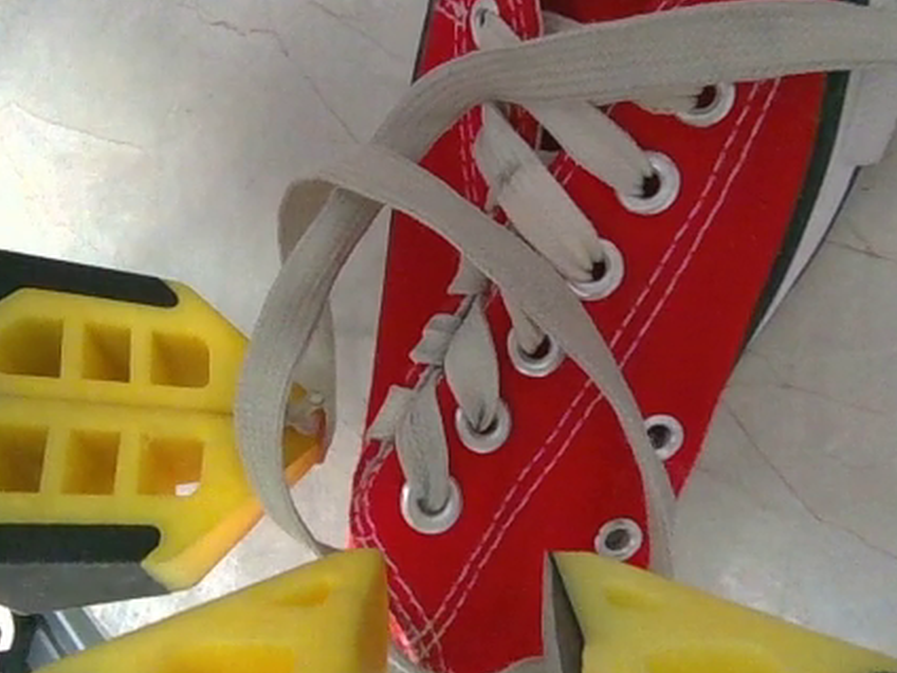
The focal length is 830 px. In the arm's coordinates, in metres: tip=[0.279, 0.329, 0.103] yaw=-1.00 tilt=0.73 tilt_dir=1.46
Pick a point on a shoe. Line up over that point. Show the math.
Shoe: pixel (635, 128)
Going straight down, the gripper lands at: (640, 491)
Gap right in the picture: about 0.001 m
Gap up in the picture: about 0.057 m
Picture right, in the arm's axes = (cos(yaw), sin(yaw)) = (cos(-1.00), sin(-1.00)) = (0.540, -0.841)
Picture up, in the arm's axes = (-sin(yaw), cos(yaw)) = (0.841, 0.540)
Move = gap right * picture right + gap up * picture up = 0.001 * (0.540, -0.841) + 0.057 * (0.841, 0.540) = (0.048, 0.030) m
New position = tip + move = (0.279, 0.329) + (0.048, 0.030) = (0.327, 0.359) m
Length of the move = sqrt(0.048^2 + 0.030^2) = 0.057 m
Lined up before moving (within 0.02 m)? 0.057 >= 0.02, so no
